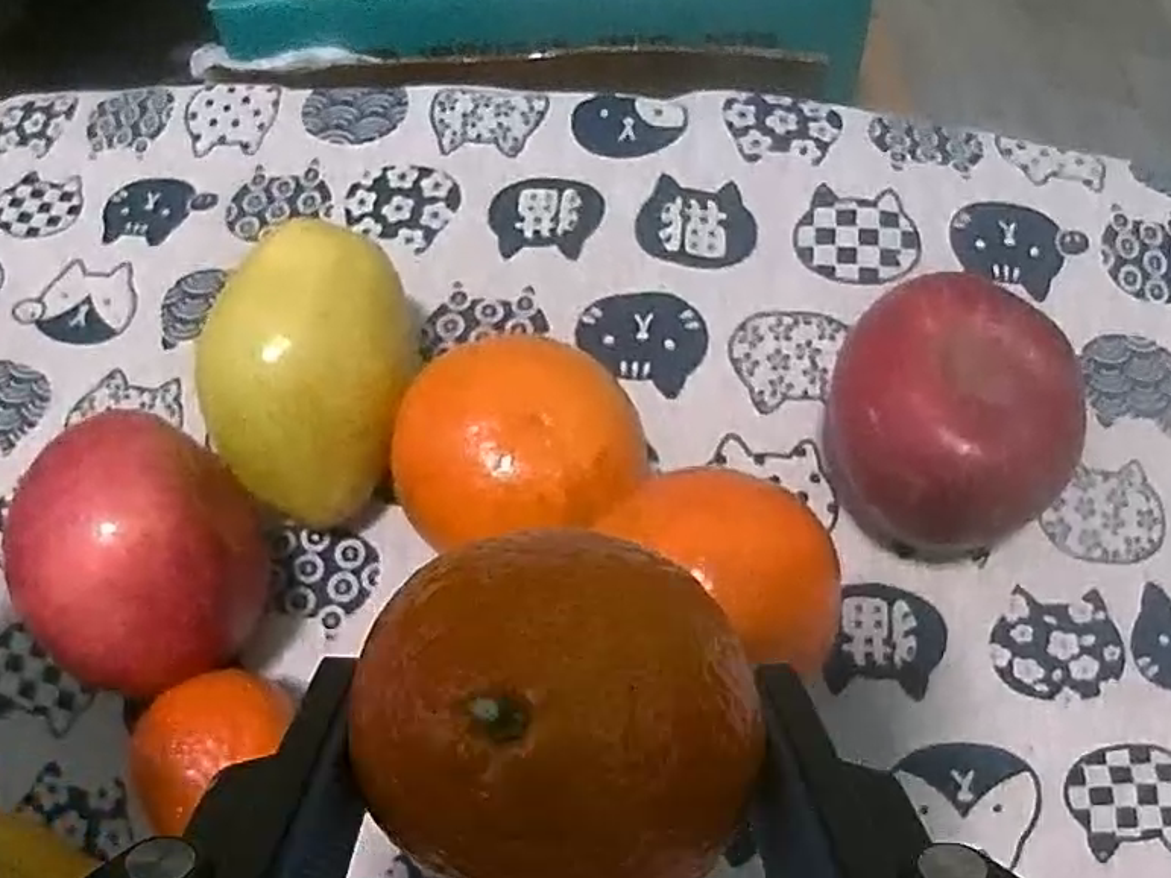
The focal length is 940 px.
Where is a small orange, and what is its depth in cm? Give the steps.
Position in the image: (515, 433)
Edge pixels: (390, 459), (635, 412)
Size in pixels = sqrt((635 - 390)^2 + (459 - 412)^2) = 249 px
True size: about 6.2 cm
Distance = focal length * true size / size in pixels = 940 * 6.2 / 249 = 23.4 cm
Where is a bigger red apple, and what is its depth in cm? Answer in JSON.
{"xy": [135, 549], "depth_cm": 19.5}
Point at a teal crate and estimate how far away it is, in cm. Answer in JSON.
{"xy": [785, 8], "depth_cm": 42.7}
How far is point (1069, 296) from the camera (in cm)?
27.3
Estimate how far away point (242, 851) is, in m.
0.08
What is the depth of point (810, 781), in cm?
8.8
